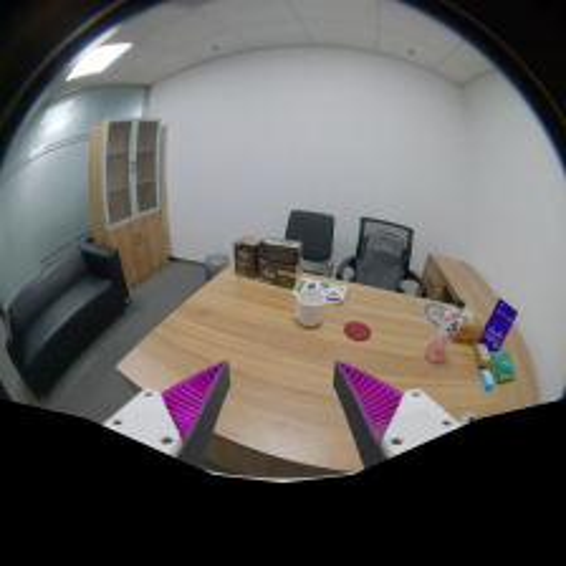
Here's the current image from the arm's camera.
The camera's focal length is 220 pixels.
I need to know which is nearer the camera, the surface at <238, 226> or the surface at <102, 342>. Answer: The surface at <102, 342>
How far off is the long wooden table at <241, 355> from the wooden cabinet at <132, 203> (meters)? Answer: 2.14 m
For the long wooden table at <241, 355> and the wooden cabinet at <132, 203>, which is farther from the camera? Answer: The wooden cabinet
